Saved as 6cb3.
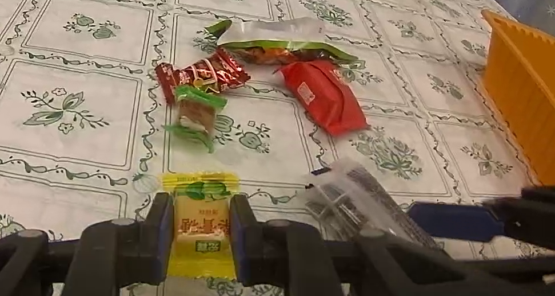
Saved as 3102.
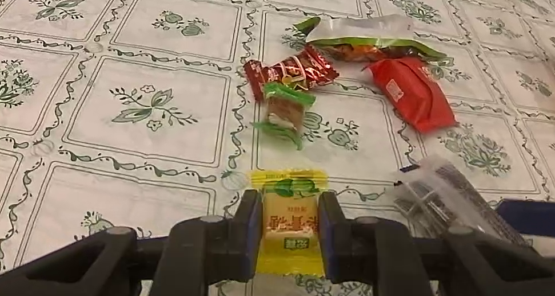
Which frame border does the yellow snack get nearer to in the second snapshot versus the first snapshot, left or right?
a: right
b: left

a

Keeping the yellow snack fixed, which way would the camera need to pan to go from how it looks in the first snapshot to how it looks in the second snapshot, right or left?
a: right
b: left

b

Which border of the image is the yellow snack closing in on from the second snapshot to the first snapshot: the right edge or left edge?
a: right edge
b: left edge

b

